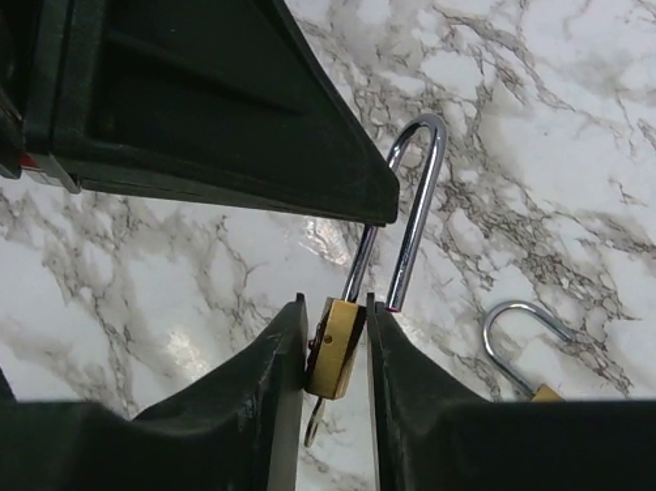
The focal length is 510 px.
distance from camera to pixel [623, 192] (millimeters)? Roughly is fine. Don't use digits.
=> three hundred ninety millimetres
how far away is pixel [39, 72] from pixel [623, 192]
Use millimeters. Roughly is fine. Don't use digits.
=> four hundred eleven millimetres
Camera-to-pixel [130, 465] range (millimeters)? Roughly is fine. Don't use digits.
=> forty-five millimetres
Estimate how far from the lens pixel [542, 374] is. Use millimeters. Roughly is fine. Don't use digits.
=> three hundred sixty-three millimetres
